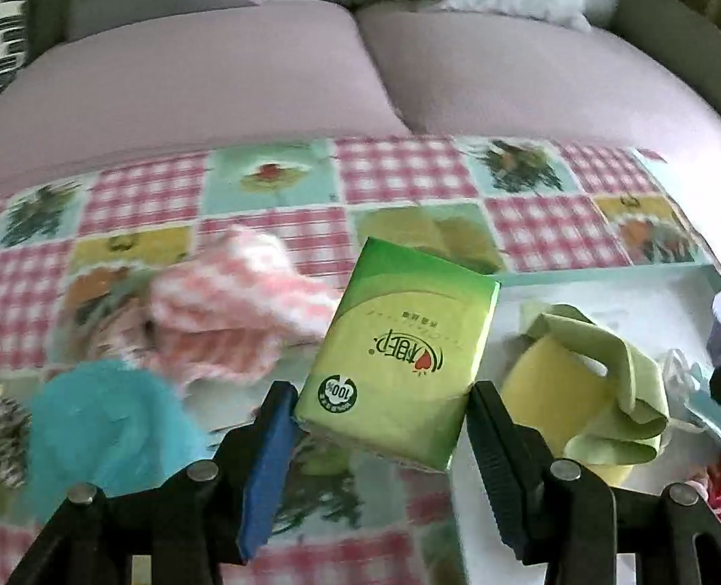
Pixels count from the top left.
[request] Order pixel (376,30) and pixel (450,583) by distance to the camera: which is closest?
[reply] Pixel (450,583).
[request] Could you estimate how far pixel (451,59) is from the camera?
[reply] 0.533 m.
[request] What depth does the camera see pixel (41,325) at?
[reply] 0.258 m.
